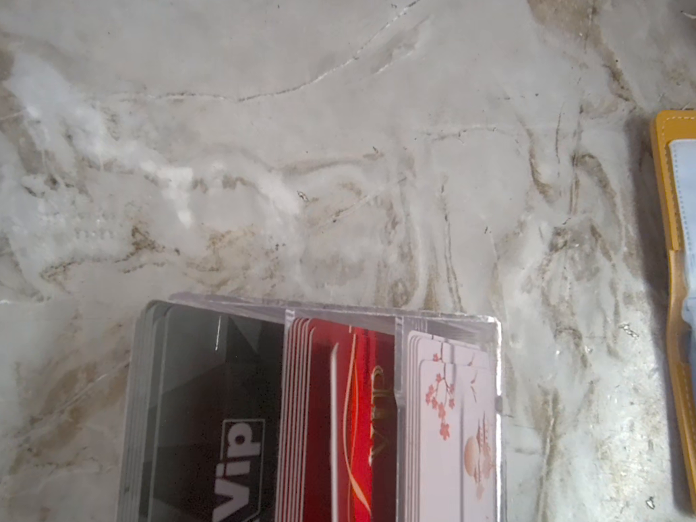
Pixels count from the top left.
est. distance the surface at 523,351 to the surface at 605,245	5.7 cm
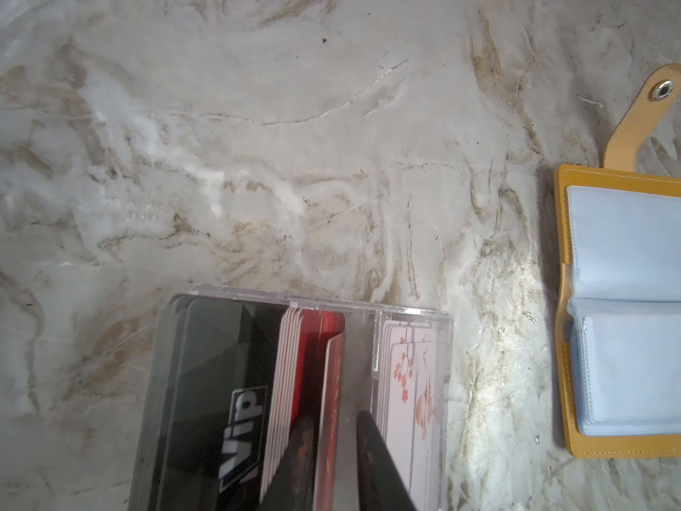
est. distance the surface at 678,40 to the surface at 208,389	35.7 cm
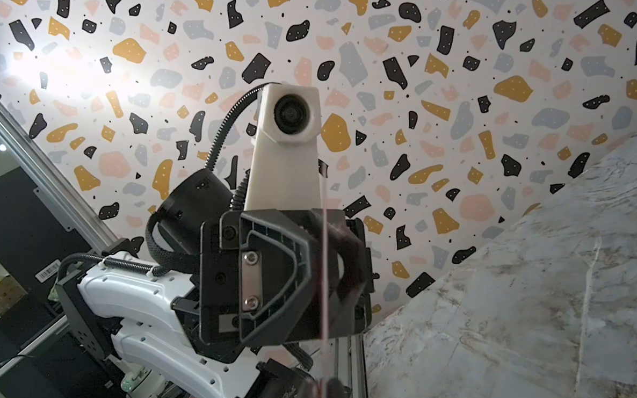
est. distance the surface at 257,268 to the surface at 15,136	76.0 cm
